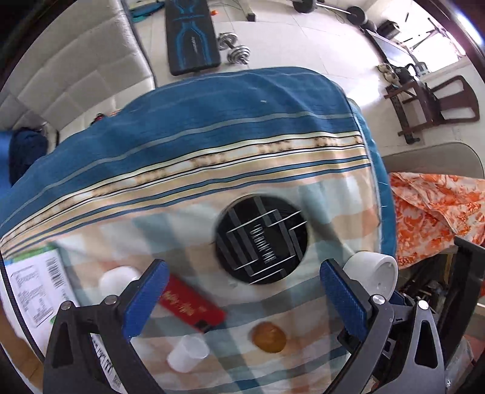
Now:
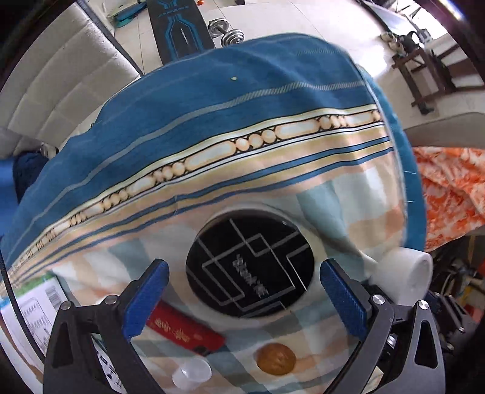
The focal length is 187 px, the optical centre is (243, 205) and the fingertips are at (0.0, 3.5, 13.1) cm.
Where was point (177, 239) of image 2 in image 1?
[200, 215]
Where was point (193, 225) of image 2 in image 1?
[216, 205]
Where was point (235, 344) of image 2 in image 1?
[234, 319]
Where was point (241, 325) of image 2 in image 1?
[242, 299]
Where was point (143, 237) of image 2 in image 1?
[171, 211]
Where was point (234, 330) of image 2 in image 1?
[234, 305]
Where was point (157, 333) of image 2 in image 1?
[162, 307]
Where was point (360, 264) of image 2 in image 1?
[341, 252]
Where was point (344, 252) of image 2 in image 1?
[328, 239]
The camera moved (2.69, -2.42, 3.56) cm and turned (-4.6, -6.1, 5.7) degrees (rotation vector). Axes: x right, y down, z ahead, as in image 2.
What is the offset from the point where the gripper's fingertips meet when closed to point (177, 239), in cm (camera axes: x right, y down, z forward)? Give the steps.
Same point in image 1: (200, 215)
Lens distortion: too large to triangulate
Depth ≈ 11.5 cm
Right of the camera ≈ -4.3 cm
Down from the camera ≈ 2.2 cm
From the fingertips = (right, down, depth) - fingertips = (-4.3, 2.2, 11.5) - (0.0, 3.5, 13.1) = (-4.3, -1.3, -1.6) cm
Between the fingers? maybe
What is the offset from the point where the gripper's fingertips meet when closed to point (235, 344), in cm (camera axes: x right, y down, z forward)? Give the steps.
Same point in image 1: (234, 319)
Lens distortion: too large to triangulate
Depth ≈ 13.5 cm
Right of the camera ≈ -0.7 cm
Down from the camera ≈ 12.6 cm
From the fingertips = (right, down, depth) - fingertips = (-0.7, 12.6, 13.5) - (0.0, 3.5, 13.1) = (-0.7, 9.1, 0.4) cm
Between the fingers? no
